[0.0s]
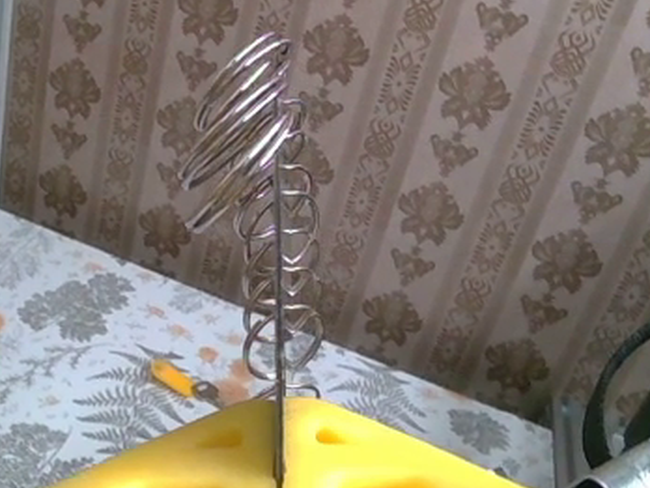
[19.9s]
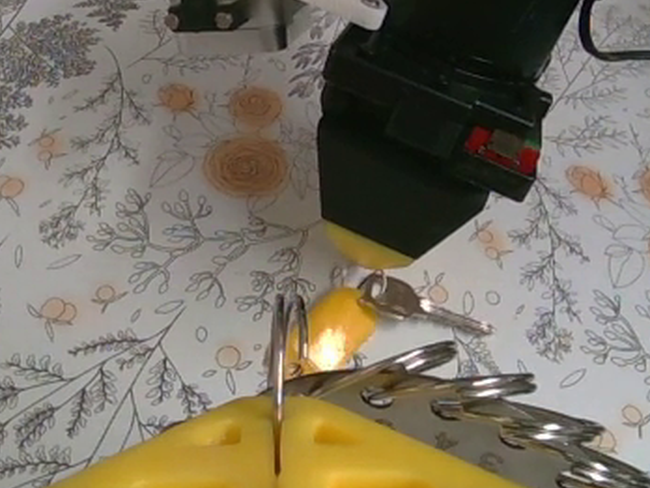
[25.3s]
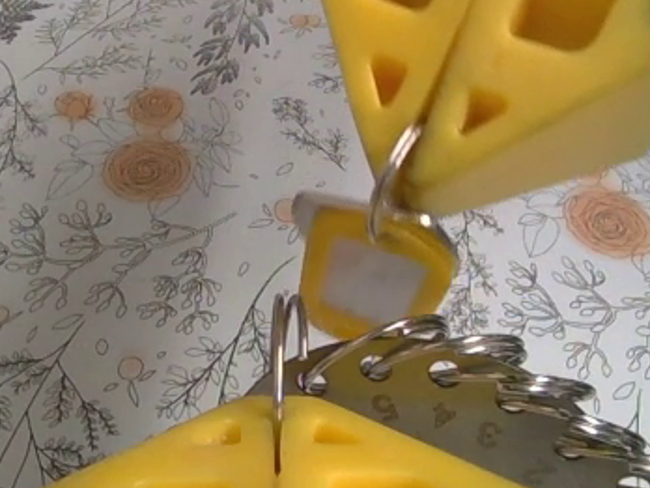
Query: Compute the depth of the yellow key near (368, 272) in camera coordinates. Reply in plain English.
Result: Depth: 10.8 cm.
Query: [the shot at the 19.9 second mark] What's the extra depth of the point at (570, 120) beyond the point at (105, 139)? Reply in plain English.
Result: The point at (570, 120) is farther by 5.1 cm.
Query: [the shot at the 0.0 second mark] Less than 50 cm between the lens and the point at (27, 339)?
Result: Nope
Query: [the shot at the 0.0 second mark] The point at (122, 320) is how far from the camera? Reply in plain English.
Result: Estimated at 73.6 cm.
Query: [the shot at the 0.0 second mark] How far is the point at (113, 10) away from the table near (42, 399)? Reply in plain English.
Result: That's roughly 40.8 cm.
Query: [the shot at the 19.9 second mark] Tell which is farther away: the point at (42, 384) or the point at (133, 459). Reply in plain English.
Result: The point at (42, 384) lies farther out.
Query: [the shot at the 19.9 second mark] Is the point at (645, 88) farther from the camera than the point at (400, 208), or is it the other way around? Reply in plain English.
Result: Looks like the point at (645, 88).
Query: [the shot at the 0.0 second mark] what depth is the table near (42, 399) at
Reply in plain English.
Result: Estimated at 62.3 cm.
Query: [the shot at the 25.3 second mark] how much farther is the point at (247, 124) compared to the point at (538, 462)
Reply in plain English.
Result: It's 22.9 cm deeper.
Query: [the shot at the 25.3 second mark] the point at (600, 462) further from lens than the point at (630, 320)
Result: Nope
